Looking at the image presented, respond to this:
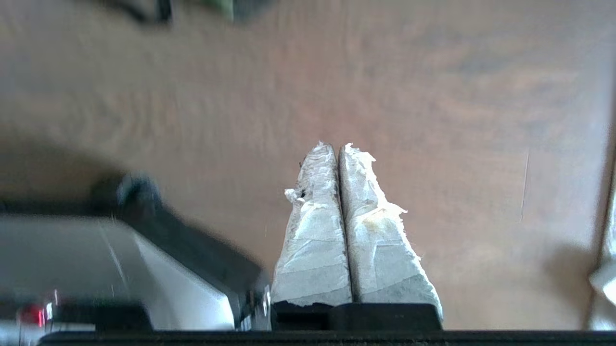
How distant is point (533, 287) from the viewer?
59.3 centimetres

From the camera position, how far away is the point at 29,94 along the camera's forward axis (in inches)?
22.01

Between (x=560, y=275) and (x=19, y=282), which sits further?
(x=560, y=275)

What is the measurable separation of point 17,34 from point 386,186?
2.291 ft

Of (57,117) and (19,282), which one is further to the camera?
(57,117)

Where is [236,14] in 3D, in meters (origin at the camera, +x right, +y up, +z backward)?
(-0.117, 0.255, -0.492)

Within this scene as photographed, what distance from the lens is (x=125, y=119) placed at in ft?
1.840

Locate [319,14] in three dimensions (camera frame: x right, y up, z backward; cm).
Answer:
(1.6, 26.4, -50.7)

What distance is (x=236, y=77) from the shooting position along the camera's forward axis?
535 millimetres

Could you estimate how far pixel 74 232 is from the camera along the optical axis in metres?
0.330

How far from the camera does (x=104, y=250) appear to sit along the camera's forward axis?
33.4 centimetres

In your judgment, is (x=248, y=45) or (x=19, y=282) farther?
(x=248, y=45)

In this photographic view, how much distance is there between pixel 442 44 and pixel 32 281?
0.648 m

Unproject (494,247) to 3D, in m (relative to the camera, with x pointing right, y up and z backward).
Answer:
(0.343, -0.135, -0.577)

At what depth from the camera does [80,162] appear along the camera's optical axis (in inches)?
22.92

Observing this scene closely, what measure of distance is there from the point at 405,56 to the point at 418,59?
0.071 feet

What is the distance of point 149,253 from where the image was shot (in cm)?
33.2

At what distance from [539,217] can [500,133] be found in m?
0.176

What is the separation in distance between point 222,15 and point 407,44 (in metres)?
0.312

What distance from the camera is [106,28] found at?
52.9 cm

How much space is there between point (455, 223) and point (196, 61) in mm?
544
